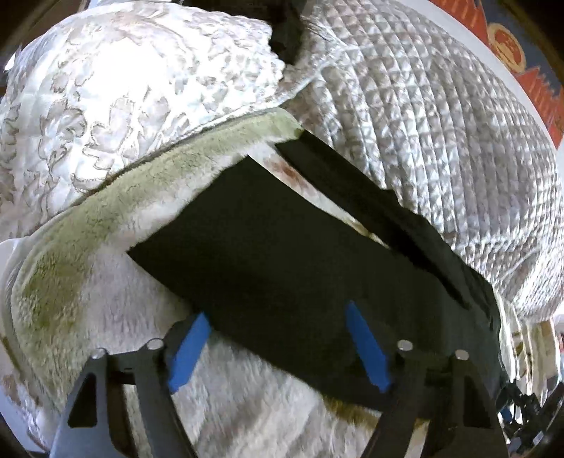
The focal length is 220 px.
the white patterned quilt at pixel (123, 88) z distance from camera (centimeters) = 10
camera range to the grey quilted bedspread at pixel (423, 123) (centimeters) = 32
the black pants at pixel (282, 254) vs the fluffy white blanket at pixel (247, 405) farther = black pants
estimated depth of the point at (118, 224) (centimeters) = 11
